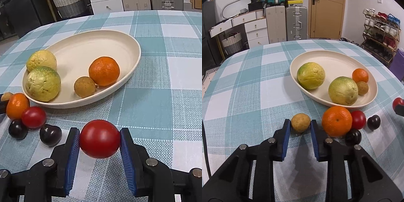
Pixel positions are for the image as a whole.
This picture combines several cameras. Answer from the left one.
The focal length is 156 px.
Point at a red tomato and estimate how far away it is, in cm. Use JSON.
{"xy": [100, 138], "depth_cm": 10.8}
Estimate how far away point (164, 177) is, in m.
0.062
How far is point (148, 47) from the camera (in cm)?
29.5
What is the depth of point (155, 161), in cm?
7.4
